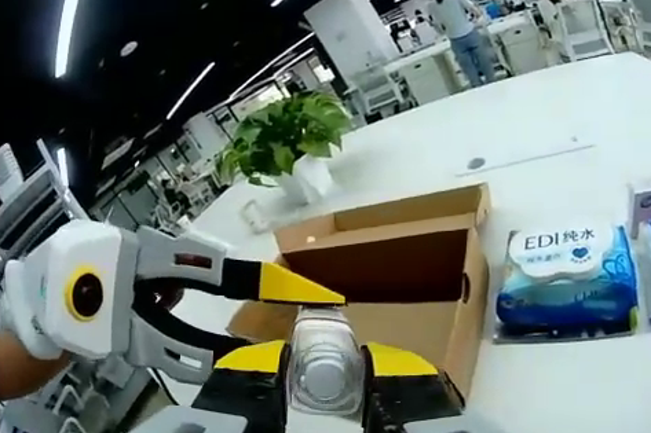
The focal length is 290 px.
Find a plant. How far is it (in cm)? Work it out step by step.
Pixel: (302, 124)
Edge pixels: (218, 167), (343, 109)
Span in pixels = √((343 - 218)² + (167 - 109)²) = 138 px
True span ≈ 36.8 cm
Depth = focal length × true span / span in pixels = 290 × 36.8 / 138 = 77.3 cm
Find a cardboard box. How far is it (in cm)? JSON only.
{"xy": [405, 260], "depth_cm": 32.5}
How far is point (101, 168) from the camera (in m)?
4.443
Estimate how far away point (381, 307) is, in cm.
36.1
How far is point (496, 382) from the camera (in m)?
0.197
